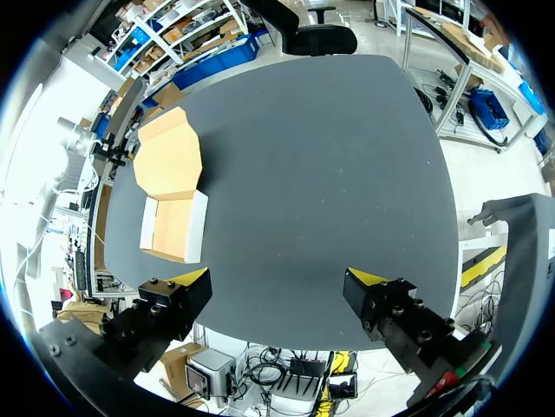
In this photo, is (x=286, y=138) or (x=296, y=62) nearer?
(x=286, y=138)

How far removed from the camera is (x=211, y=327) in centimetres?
29.9

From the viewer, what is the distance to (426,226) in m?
0.22

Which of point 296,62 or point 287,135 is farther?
point 296,62

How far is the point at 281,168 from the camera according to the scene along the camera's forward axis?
329mm

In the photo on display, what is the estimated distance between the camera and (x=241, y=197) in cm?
34.2

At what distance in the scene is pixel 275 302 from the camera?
0.906 feet

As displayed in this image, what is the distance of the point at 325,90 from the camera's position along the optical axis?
1.127 ft

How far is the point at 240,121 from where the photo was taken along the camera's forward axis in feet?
1.30

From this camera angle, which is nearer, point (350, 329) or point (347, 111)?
point (350, 329)

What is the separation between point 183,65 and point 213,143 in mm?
2620

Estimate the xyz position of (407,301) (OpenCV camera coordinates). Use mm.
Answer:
(59, 43, 61)

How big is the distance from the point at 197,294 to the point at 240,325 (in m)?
0.26

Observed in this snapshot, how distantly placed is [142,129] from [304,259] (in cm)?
47.3

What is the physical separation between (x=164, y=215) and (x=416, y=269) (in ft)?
1.82

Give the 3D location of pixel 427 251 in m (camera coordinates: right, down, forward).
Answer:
(0.235, 0.068, 0.215)

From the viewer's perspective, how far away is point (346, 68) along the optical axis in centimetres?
34.4
